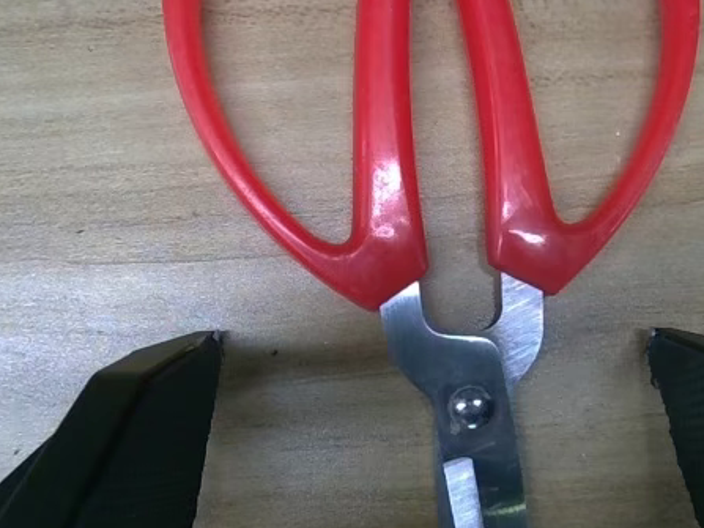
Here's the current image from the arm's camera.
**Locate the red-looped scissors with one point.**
(386,211)

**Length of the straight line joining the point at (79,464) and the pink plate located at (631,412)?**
not visible

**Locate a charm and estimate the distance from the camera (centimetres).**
not in frame

